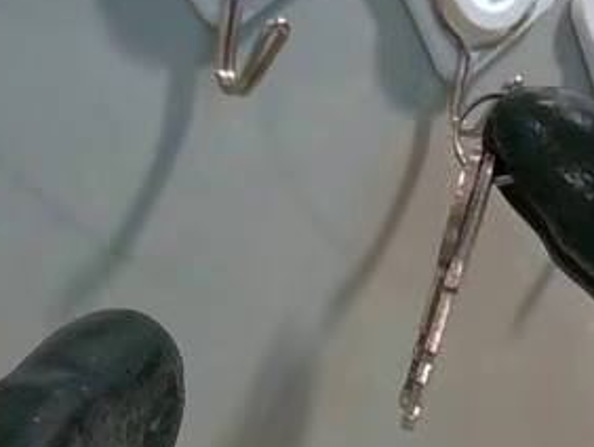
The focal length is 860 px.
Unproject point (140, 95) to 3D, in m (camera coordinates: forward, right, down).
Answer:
(0.174, -0.030, -0.025)

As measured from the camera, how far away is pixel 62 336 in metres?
0.091

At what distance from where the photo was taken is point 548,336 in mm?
249

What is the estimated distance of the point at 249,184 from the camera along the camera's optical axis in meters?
0.190

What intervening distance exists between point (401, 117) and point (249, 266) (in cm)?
5.2

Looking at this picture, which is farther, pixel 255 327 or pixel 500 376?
pixel 500 376

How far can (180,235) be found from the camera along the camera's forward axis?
185 mm

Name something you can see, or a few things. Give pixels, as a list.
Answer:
- keys [449,285]

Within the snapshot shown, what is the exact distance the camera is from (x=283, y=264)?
199mm

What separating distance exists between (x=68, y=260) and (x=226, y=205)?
35 millimetres

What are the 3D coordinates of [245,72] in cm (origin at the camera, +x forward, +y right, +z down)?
(16.7, -0.9, -2.8)

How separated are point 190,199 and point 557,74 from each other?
0.107m

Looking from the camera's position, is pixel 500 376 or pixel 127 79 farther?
pixel 500 376

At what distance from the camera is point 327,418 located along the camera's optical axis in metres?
0.214

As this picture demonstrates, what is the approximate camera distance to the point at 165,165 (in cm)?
18.0

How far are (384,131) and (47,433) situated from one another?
0.147 meters

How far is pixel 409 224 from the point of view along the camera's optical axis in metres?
0.216

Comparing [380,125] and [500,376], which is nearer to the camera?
[380,125]
